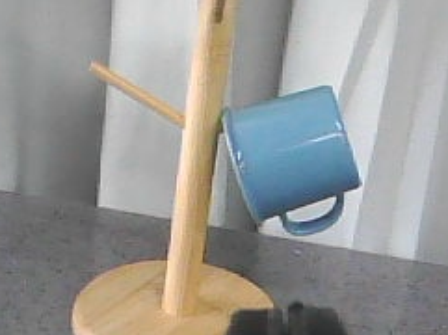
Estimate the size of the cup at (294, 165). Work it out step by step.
Actual span ≈ 6.9 cm
Edge pixels: (237, 180), (353, 150)
Span in pixels = √((353 - 237)² + (180 - 150)²) = 120 px
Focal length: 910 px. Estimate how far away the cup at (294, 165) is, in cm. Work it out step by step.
Depth = focal length · actual span / span in pixels = 910 · 6.9 / 120 = 52.3 cm
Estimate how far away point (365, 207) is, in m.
0.706
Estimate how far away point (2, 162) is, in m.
0.729
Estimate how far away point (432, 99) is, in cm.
67.7
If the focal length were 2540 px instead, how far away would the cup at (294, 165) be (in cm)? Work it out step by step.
Depth = focal length · actual span / span in pixels = 2540 · 6.9 / 120 = 146.1 cm
